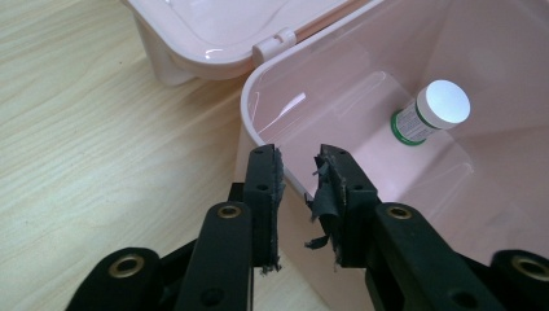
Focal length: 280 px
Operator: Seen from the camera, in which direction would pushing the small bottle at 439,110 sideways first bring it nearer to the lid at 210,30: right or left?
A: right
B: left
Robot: B
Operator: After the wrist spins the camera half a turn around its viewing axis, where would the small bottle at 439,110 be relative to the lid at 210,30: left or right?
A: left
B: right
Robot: A
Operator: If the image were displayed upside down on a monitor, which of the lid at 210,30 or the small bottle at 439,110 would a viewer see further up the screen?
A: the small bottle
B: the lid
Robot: A
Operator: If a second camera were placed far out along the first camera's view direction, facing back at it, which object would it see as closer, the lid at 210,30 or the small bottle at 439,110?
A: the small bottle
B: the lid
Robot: A
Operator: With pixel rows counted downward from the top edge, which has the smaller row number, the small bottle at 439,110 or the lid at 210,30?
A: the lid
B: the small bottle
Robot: A
